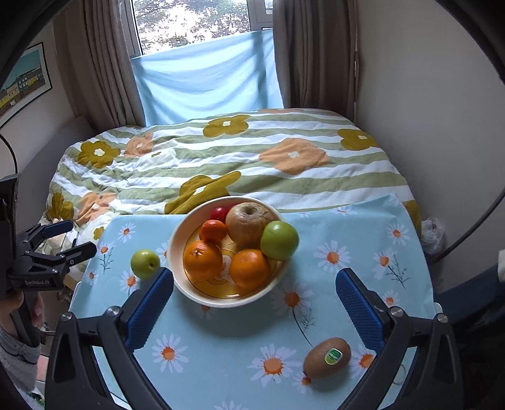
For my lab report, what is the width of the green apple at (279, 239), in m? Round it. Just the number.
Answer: 0.05
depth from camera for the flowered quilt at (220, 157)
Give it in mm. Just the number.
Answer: 832
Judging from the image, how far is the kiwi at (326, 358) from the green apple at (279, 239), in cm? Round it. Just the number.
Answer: 17
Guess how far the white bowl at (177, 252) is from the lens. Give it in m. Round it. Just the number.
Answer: 0.31
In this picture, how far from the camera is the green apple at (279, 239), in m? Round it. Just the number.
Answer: 0.24
